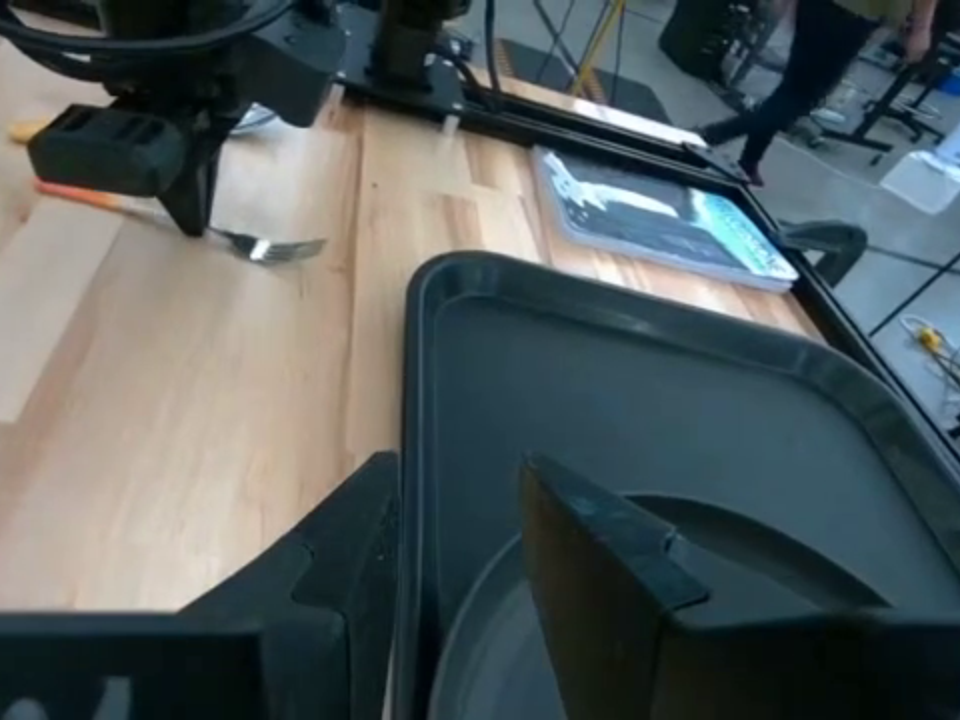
fingertip-to-tines at <271, 245> lateral offset = Left: 9.4 cm
the tines at <271, 245> distance along gripper axis = 30.3 cm
